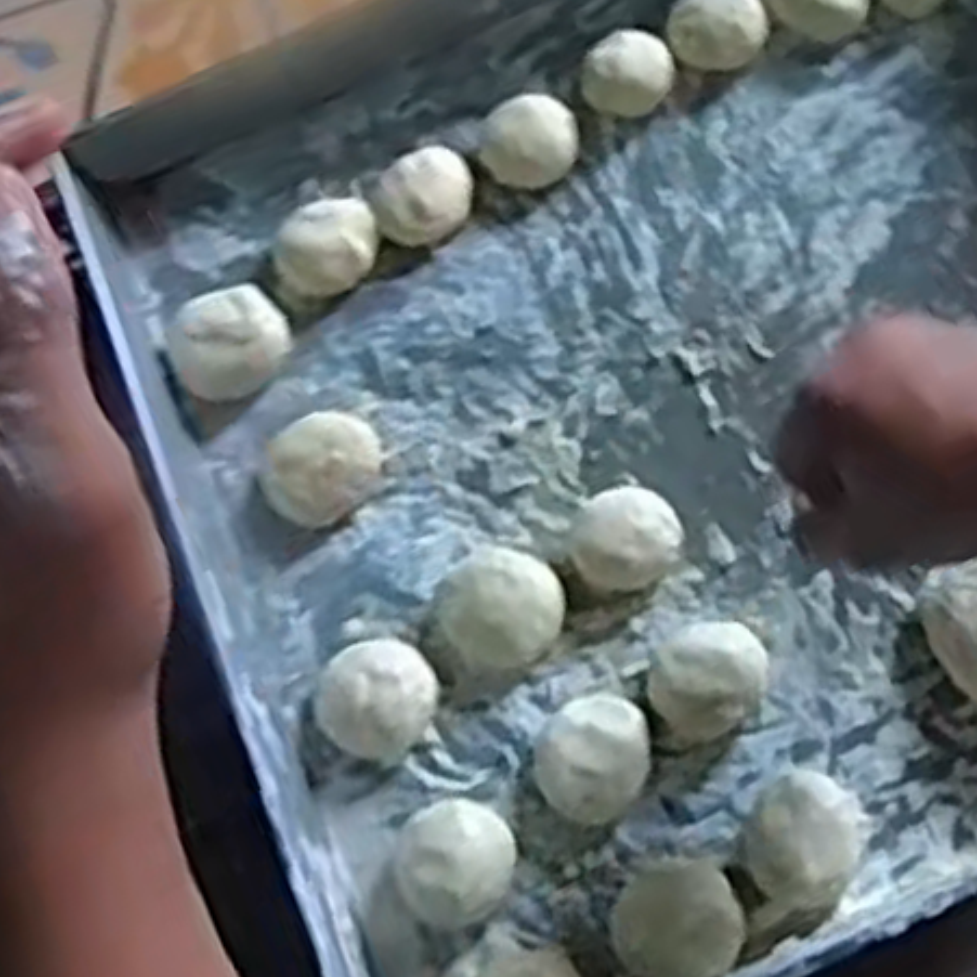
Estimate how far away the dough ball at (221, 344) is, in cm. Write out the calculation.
Edges: (165, 343), (293, 343)
Real size ≈ 5.9 cm
Size in pixels = 293 - 165 = 128 px
Focal length ≈ 1450 px
Depth = focal length · real size / size in pixels = 1450 · 5.9 / 128 = 66.8 cm
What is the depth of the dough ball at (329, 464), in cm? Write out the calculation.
Edges: (258, 471), (384, 471)
Real size ≈ 5.6 cm
Size in pixels = 384 - 258 = 126 px
Depth = focal length · real size / size in pixels = 1450 · 5.6 / 126 = 64.4 cm
